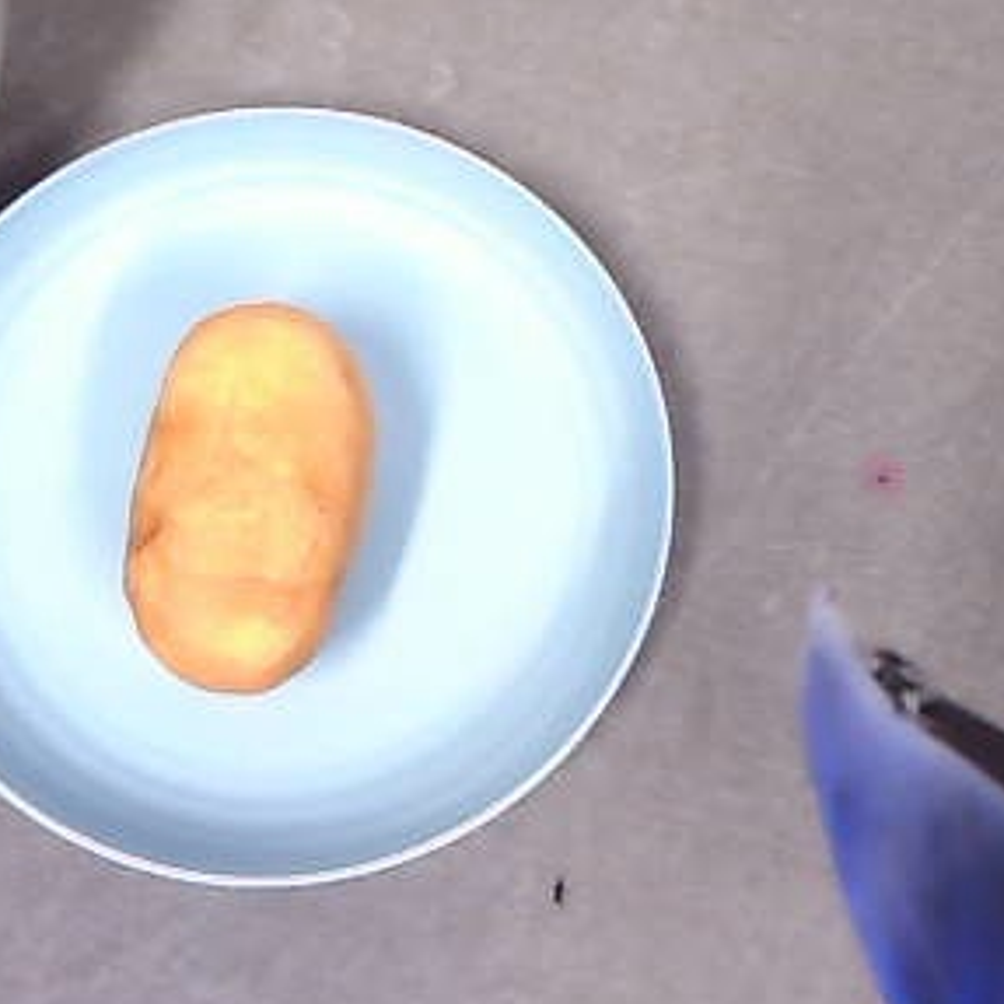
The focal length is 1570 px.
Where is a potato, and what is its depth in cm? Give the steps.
Pixel: (246, 495)
Endpoints: (206, 686), (295, 308)
Span in pixels = sqrt((295 - 206)^2 + (686 - 308)^2) = 388 px
Actual span ≈ 9.0 cm
Distance = focal length * actual span / span in pixels = 1570 * 9.0 / 388 = 36.4 cm
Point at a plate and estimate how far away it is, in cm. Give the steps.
Pixel: (515, 383)
Endpoints: (269, 110), (269, 886)
Span in pixels = 886 - 110 = 776 px
Actual span ≈ 20.0 cm
Distance = focal length * actual span / span in pixels = 1570 * 20.0 / 776 = 40.5 cm
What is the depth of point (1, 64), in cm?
46.5
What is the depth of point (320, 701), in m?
0.39
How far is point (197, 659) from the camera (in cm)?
35.6
